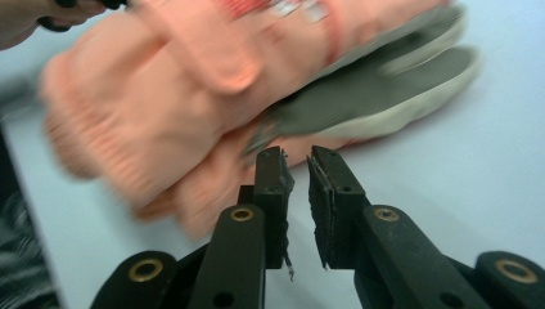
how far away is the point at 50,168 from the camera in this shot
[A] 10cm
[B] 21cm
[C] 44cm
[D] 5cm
B
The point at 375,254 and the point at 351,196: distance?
2cm
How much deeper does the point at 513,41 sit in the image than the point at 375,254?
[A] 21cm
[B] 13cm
B
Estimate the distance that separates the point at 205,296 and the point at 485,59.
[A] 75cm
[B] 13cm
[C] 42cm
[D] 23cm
D
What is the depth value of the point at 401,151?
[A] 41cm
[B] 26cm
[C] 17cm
C
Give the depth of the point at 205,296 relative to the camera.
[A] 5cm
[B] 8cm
A
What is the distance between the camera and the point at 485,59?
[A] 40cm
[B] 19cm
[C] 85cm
B
